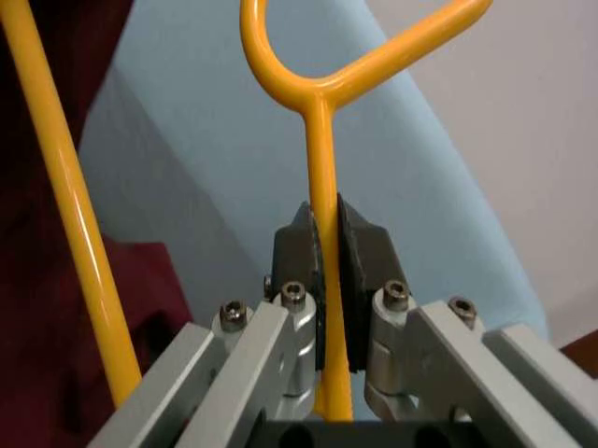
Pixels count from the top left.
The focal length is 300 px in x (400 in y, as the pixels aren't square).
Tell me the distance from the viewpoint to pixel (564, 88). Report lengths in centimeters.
51.2 centimeters

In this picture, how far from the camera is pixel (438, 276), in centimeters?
51.2 centimeters

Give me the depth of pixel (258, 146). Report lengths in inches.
21.5 inches

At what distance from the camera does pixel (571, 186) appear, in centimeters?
54.5 centimeters

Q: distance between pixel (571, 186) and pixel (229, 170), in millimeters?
626 millimeters

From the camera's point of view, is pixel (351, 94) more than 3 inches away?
yes

